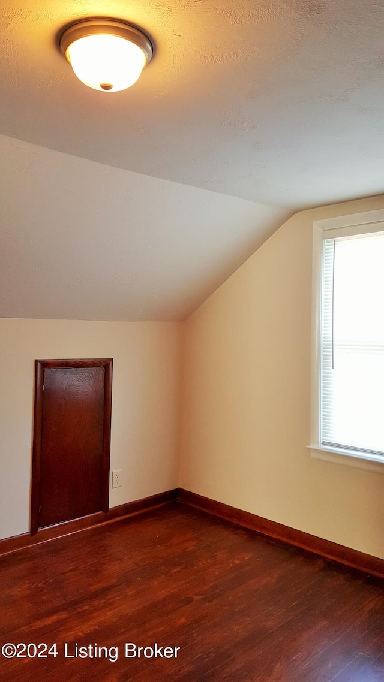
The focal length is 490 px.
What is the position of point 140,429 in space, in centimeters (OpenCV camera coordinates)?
(-40, 69, 383)

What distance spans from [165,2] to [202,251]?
2079 mm

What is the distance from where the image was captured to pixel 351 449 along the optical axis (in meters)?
2.99

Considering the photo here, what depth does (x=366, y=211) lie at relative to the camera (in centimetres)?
293

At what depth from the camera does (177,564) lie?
117 inches

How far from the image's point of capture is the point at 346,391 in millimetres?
3018

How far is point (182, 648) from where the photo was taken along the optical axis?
2.17 metres

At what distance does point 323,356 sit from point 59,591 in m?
2.05

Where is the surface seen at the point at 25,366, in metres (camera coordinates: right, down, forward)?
(-1.06, 0.16, 3.12)

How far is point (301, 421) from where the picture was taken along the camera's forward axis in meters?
3.25

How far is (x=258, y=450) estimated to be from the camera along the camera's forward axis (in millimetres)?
3516

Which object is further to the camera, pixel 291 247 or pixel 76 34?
pixel 291 247

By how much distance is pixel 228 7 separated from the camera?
1.23 m

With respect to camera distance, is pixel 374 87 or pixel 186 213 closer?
pixel 374 87

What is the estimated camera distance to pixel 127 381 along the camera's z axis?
372 centimetres

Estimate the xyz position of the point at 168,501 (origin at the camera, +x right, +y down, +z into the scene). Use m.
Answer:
(-0.19, 1.32, 4.02)

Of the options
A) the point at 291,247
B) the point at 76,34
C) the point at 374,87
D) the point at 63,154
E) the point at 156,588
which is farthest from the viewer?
the point at 291,247

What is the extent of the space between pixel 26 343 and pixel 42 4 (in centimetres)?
217

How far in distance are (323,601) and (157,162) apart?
239 centimetres

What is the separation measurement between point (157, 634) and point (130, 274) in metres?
2.03

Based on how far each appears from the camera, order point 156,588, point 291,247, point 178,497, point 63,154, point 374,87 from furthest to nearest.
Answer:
point 178,497 > point 291,247 > point 156,588 > point 63,154 > point 374,87

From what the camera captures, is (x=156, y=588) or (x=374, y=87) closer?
(x=374, y=87)

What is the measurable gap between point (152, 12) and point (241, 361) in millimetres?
2603
